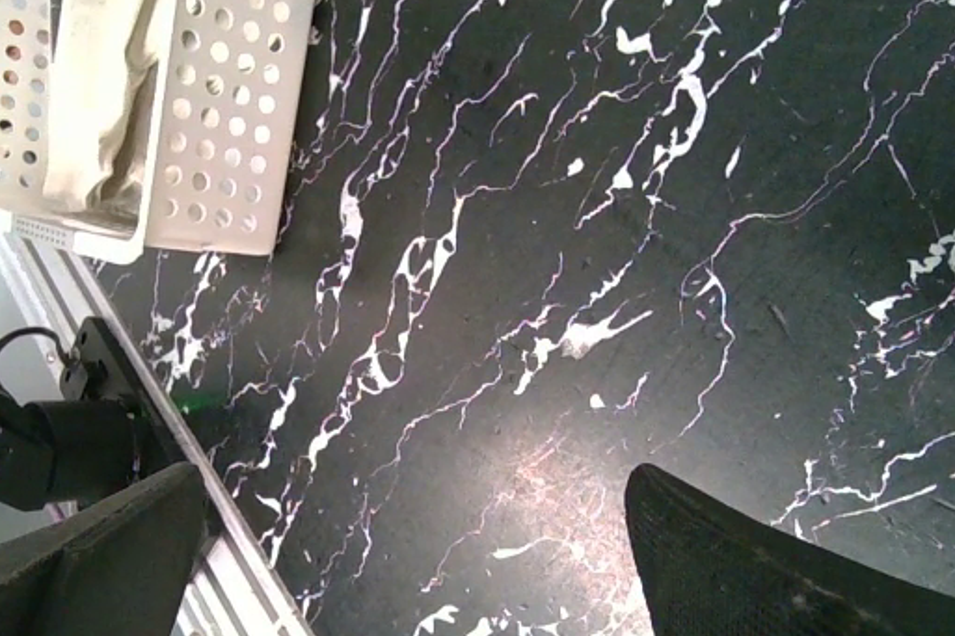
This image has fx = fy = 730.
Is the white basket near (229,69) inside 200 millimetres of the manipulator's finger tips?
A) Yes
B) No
B) No
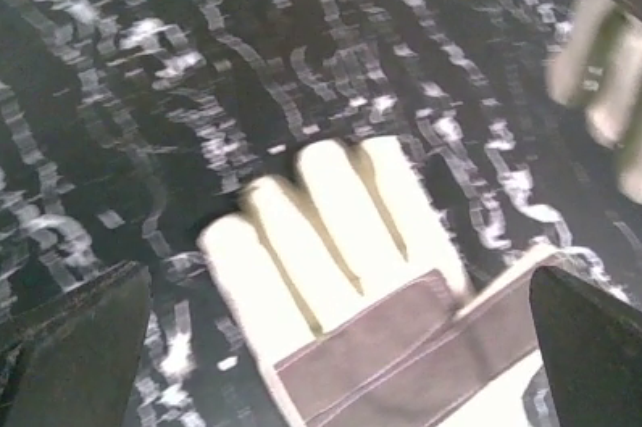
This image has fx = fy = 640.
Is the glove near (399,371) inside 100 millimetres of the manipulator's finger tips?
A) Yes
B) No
B) No
